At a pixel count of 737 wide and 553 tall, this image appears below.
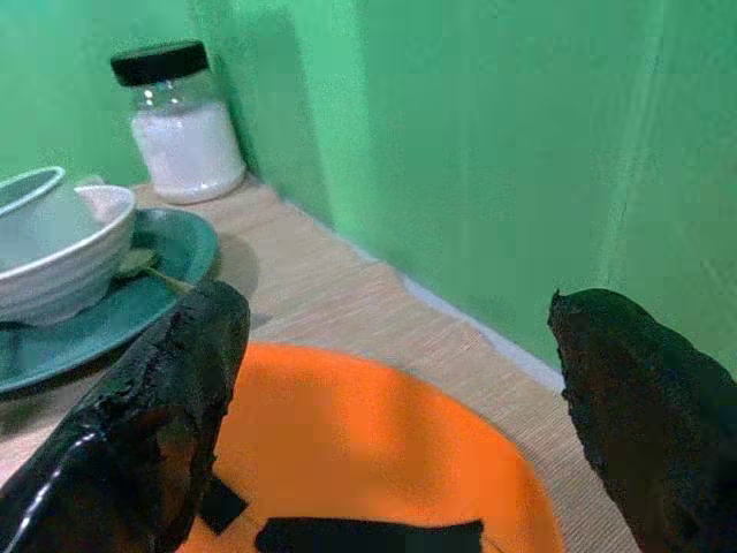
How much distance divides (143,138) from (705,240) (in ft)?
1.584

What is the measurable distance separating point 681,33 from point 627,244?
0.073 m

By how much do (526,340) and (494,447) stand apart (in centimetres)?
7.1

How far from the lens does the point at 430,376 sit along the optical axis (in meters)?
0.249

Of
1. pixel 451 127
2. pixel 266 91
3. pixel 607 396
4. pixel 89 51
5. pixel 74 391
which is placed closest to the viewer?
pixel 607 396

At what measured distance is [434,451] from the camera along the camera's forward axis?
0.206 metres

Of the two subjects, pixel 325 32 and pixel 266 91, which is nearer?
pixel 325 32

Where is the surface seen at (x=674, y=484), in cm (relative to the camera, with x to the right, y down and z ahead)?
(4.1, 2.9, 6.3)

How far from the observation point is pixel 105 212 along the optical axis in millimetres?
343

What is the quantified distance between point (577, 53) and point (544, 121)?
2.8 cm

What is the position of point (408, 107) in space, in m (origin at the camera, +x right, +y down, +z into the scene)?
(0.021, -0.091, 0.256)

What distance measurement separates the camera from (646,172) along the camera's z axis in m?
0.162

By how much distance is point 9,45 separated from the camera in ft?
1.494

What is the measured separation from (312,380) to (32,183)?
0.871 ft

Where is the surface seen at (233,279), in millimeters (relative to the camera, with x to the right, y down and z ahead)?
(-105, 5, 359)

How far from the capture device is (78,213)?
12.57 inches

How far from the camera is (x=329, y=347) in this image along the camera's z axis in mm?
279

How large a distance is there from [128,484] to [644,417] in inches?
2.83

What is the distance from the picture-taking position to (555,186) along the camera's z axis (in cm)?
19.6

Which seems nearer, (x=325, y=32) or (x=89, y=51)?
(x=325, y=32)

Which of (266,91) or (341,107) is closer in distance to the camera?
(341,107)

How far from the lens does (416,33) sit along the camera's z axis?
9.01 inches

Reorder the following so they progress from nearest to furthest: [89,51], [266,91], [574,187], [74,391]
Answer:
[574,187] → [74,391] → [266,91] → [89,51]
